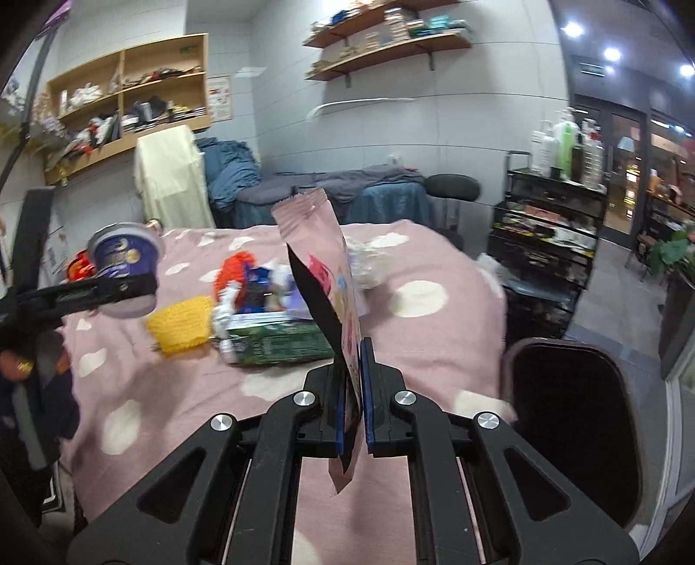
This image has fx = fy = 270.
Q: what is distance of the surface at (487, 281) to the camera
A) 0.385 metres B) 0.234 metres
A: A)
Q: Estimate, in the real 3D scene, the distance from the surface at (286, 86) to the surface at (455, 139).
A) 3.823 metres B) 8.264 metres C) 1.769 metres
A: C)
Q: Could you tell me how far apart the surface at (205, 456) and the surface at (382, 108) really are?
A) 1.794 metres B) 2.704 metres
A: A)
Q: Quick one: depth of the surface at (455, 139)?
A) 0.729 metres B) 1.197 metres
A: B)
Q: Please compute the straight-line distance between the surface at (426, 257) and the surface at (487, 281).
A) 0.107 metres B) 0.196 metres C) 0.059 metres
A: A)
